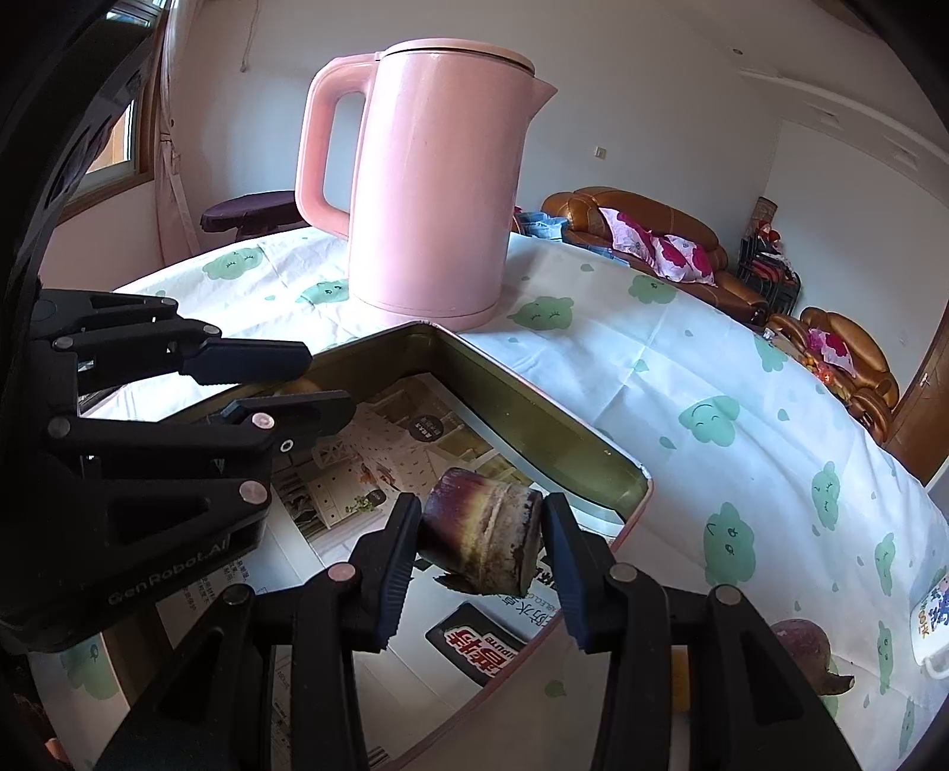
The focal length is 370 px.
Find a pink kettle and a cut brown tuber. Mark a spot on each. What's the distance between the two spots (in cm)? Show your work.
Pink kettle: at (449, 111), depth ~ 17.7 cm
Cut brown tuber: at (479, 531), depth ~ 10.0 cm
Offset across the image ~ 22.8 cm
Depth offset = 17.7 - 10.0 = 7.7 cm
Distance = sqrt(offset across the image**2 + depth offset**2) = sqrt(22.8**2 + 7.7**2) = 24.1 cm
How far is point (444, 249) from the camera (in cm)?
24.5
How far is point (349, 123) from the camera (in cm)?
154.2
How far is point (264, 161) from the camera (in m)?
1.502
